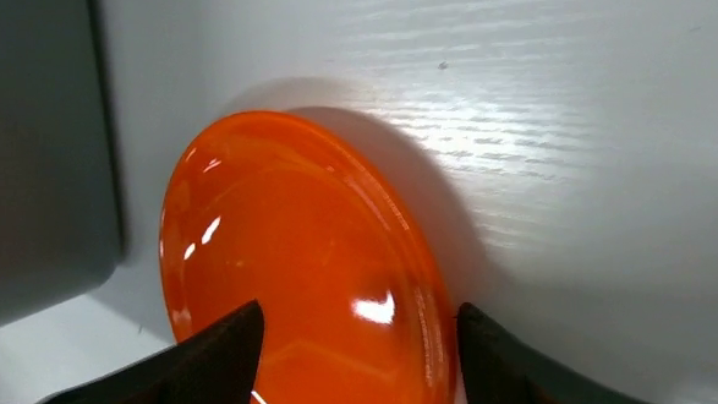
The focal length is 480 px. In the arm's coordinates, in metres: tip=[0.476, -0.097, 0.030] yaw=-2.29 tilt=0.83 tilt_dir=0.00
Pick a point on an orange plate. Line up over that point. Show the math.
Orange plate: pixel (279, 217)
Where the gripper would land: (372, 306)
Offset right in the image ≈ -0.039 m
Offset up in the image ≈ 0.025 m
Image right, in the arm's axes = (cos(yaw), sin(yaw)) = (cos(-2.29), sin(-2.29)) = (-0.659, -0.752)
Image up, in the arm's axes = (-sin(yaw), cos(yaw)) = (0.752, -0.659)
Move = offset right × image right + offset up × image up = -0.039 × (-0.659, -0.752) + 0.025 × (0.752, -0.659) = (0.045, 0.013) m
New position = tip + move = (0.476, -0.097) + (0.045, 0.013) = (0.521, -0.084) m
Length of the move = √(0.045² + 0.013²) = 0.047 m
Lined up before moving (within 0.02 m)? 0.047 ≥ 0.02, so no
